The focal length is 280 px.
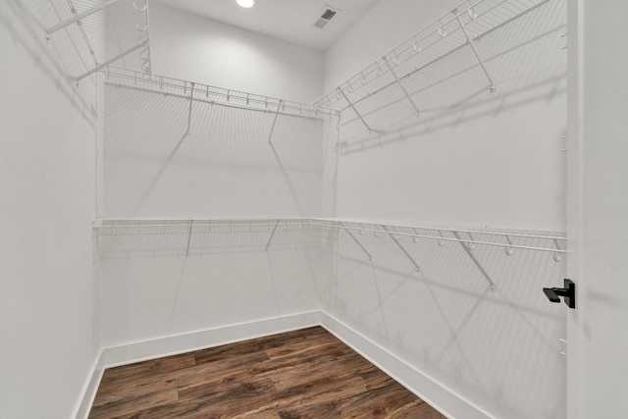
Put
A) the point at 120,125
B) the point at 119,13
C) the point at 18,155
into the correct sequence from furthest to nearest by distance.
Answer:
the point at 120,125
the point at 119,13
the point at 18,155

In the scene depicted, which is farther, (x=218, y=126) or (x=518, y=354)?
(x=218, y=126)

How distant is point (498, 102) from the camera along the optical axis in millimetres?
1380

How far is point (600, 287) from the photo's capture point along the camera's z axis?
548 millimetres

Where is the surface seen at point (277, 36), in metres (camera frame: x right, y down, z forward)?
(-0.34, -1.58, 2.61)

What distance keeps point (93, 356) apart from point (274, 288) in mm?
1338

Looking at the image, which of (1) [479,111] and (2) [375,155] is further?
(2) [375,155]

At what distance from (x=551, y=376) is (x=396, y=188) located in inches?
48.5

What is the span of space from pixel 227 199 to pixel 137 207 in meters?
0.65

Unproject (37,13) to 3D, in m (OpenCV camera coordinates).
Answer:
(-0.92, -0.65, 0.95)

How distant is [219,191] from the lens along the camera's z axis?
7.89ft

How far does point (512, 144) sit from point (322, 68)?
2.10 metres

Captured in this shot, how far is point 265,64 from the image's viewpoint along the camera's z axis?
2584 millimetres

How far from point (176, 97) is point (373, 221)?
1802 mm

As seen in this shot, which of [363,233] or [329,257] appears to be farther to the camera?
[329,257]

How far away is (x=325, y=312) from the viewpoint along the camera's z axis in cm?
278

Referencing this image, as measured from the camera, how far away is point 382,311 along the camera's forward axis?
6.94 ft

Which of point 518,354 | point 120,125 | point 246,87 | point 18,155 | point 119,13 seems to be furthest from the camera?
point 246,87

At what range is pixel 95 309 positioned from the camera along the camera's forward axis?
1856mm

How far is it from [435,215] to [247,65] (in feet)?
6.59

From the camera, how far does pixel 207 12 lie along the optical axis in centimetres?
228

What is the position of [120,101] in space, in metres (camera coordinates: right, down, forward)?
(-1.41, -0.79, 2.07)

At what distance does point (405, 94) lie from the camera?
1.85 metres
